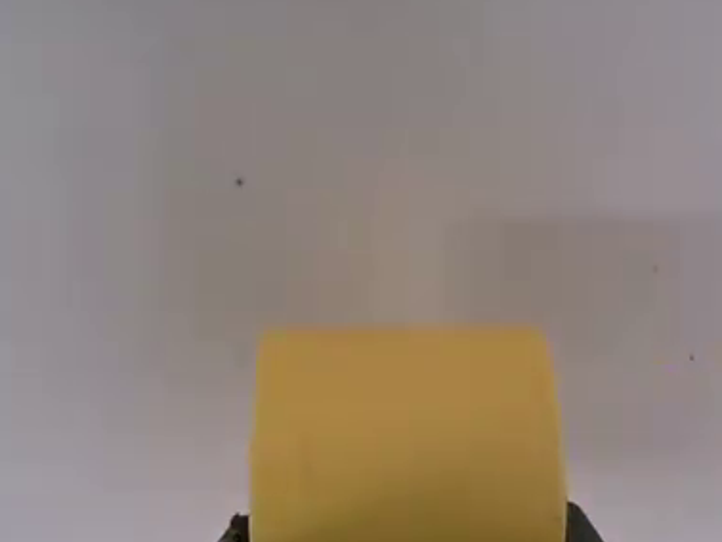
Depth comparison of the point at (667, 132) and the point at (212, 508): the farther is the point at (212, 508).
The z-distance from the camera to the point at (642, 67) is 4.0 in.
Of the point at (381, 470) and the point at (661, 474), the camera is farther from the point at (661, 474).
Looking through the camera, the point at (356, 453) is about 3.1 in away.
